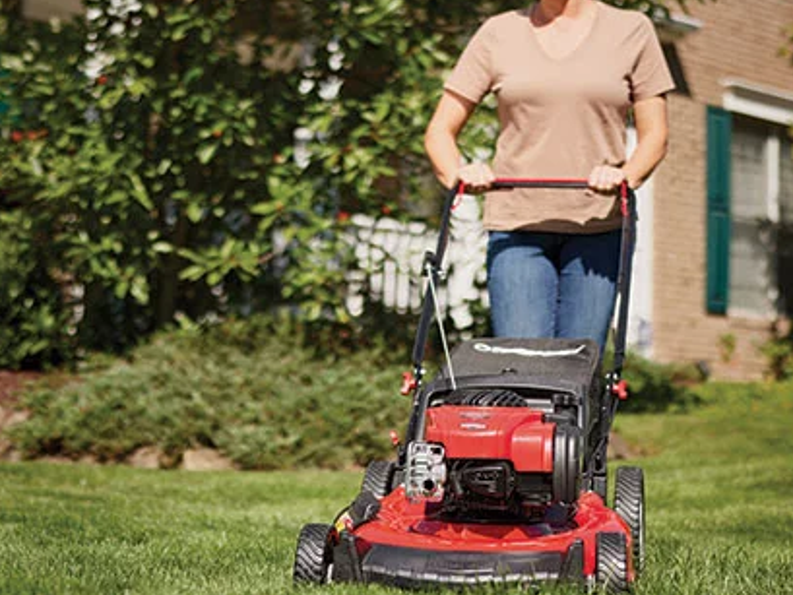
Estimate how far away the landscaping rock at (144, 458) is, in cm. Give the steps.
Edge pixels: (126, 458), (161, 461)
True span ≈ 19.3 cm
Apparent span = sqrt((161 - 126)^2 + (461 - 458)^2) = 35 px
Focal length ≈ 1480 px
Depth = focal length * true span / apparent span = 1480 * 19.3 / 35 = 816.1 cm
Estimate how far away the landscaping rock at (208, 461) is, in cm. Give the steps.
Edge pixels: (180, 465), (236, 465)
True span ≈ 31.2 cm
Apparent span = 236 - 180 = 56 px
Depth = focal length * true span / apparent span = 1480 * 31.2 / 56 = 824.6 cm
